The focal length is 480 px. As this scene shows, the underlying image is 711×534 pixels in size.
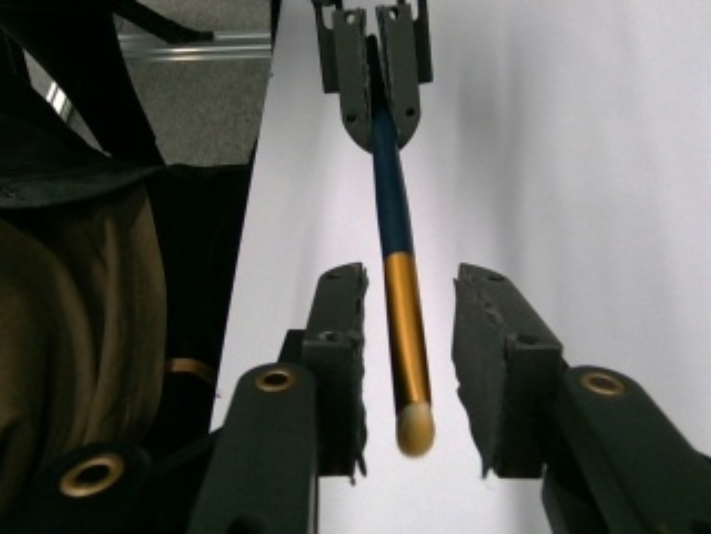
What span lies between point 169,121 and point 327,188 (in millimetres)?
982

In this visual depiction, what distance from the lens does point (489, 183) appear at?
10.36 inches

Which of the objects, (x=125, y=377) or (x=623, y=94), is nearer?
(x=623, y=94)

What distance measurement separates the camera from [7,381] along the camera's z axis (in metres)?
0.277

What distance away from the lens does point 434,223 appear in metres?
0.258

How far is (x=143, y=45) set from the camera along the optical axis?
47.84 inches

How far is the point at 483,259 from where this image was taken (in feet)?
0.811

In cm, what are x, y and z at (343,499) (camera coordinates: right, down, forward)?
(-0.5, 10.3, 21.3)

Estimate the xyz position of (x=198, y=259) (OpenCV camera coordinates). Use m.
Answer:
(-0.126, -0.006, 0.389)

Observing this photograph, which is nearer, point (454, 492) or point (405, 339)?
point (405, 339)

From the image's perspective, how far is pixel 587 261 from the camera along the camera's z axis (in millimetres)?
239

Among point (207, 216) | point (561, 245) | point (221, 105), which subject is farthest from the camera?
point (221, 105)

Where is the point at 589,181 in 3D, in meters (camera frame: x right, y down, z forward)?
(0.125, -0.046, 0.255)

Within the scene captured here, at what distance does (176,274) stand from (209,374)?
83mm

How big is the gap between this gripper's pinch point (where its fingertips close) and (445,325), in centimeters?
13.1

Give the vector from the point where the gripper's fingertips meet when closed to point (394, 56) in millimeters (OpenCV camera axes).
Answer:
(1, -66, 25)

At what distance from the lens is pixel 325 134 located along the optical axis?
0.948ft

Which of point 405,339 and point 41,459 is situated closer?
point 405,339

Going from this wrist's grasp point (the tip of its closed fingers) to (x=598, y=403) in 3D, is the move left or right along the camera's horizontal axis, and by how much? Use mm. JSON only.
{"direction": "right", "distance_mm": 21}

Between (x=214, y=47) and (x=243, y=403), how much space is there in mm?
1246

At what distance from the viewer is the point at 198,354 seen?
1.218 feet

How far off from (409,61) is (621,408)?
11.0cm

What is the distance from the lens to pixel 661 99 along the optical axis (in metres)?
0.269

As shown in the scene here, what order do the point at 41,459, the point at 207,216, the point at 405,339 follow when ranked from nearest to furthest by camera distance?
the point at 405,339 → the point at 41,459 → the point at 207,216

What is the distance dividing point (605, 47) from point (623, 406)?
295 millimetres

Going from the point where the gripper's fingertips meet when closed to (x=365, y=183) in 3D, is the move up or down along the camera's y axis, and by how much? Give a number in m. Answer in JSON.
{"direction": "up", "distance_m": 0.054}

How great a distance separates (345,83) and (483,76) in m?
0.181
